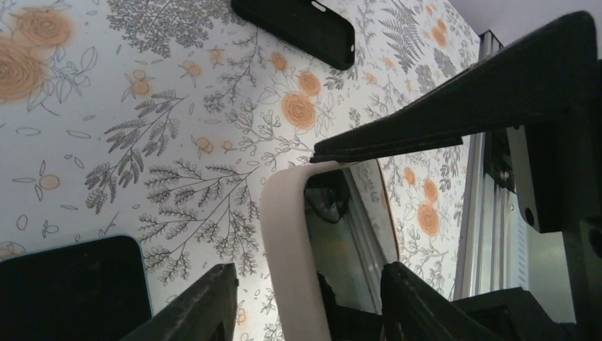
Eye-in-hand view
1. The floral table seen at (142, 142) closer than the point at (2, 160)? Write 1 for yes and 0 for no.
0
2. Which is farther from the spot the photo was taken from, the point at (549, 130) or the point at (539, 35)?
The point at (549, 130).
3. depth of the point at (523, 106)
2.9 inches.
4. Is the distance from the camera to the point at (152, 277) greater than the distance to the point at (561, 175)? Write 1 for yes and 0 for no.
1
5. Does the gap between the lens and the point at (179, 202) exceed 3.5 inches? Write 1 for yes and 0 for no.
1
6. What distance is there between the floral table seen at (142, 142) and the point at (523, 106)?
They're about 8.7 inches apart.
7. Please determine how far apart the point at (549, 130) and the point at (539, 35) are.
They're about 2.0 inches apart.
